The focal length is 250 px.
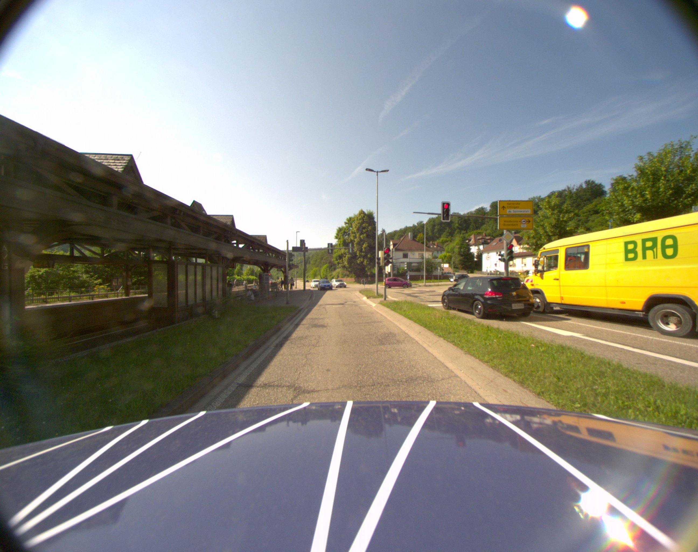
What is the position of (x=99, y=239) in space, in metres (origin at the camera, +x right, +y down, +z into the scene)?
(-6.53, -1.02, 6.38)

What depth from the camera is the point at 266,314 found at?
35.3 ft

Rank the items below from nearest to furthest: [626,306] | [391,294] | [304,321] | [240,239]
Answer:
[626,306] < [304,321] < [240,239] < [391,294]

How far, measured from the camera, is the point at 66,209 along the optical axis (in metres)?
4.49

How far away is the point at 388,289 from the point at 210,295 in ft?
73.9

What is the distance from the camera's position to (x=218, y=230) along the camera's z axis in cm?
1480

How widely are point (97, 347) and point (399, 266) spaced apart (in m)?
54.5

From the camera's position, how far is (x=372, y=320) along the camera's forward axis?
9507 mm

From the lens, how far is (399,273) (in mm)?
52821

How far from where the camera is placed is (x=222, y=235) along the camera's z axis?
14716mm

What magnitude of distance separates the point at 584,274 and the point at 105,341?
15216mm

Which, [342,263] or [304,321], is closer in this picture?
[304,321]

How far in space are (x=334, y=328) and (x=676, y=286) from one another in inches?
327

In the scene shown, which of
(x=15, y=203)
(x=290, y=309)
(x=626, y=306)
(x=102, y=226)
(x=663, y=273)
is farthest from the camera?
(x=290, y=309)

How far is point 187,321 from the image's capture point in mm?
9054

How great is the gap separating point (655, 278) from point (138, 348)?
1194cm

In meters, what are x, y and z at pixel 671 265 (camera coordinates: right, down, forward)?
(7.23, -0.29, 5.51)

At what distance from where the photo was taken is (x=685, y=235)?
5331 mm

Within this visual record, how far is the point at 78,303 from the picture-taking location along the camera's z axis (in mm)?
18939

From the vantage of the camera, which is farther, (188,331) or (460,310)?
(460,310)

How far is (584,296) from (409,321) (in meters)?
5.28

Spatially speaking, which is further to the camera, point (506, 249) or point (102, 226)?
point (506, 249)

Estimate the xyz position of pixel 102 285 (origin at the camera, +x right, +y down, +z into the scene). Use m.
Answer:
(-27.88, 0.77, 27.55)
